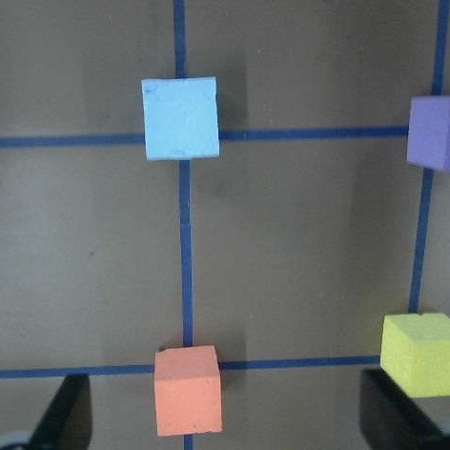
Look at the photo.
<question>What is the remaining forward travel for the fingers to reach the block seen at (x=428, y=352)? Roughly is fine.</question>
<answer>~24 cm</answer>
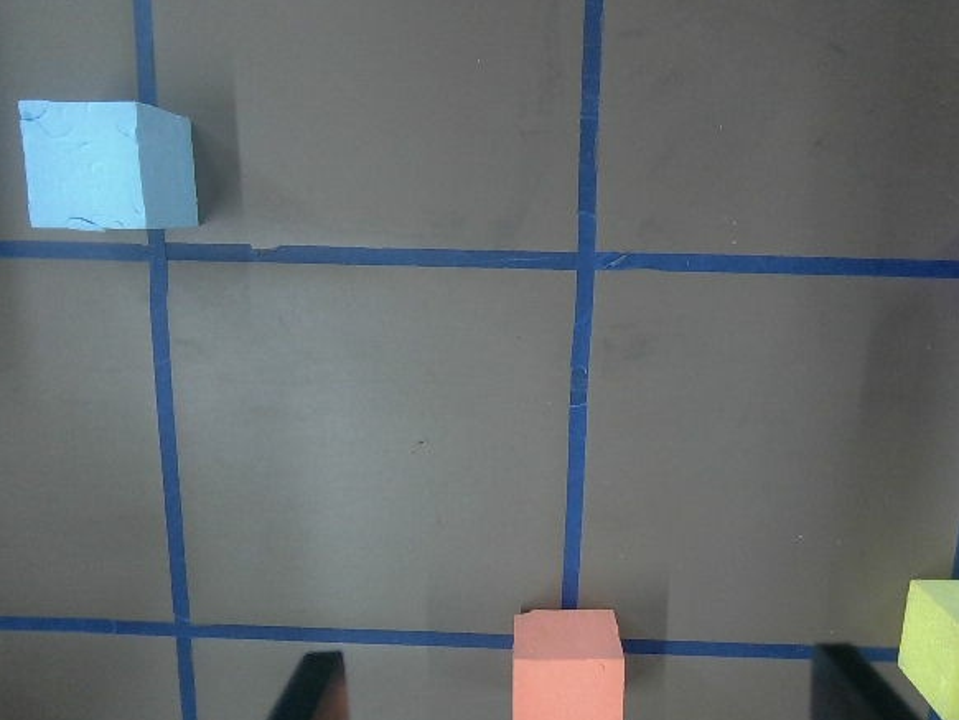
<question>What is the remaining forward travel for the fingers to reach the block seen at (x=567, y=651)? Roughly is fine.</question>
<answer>~25 cm</answer>
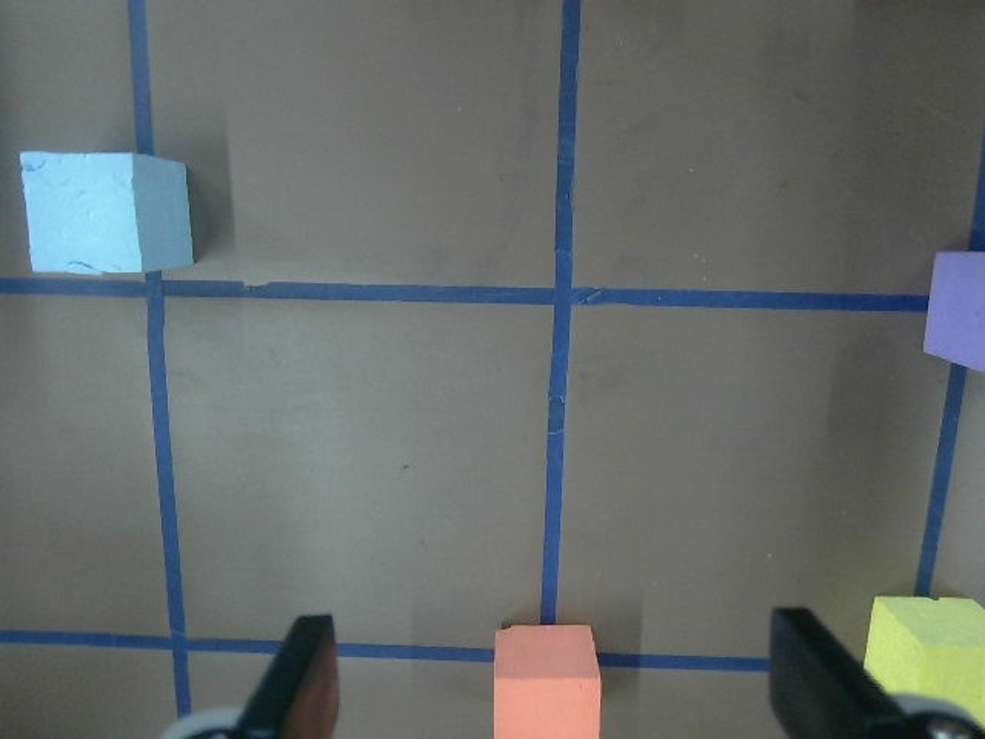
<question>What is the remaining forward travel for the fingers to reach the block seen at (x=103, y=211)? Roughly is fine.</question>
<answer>~21 cm</answer>
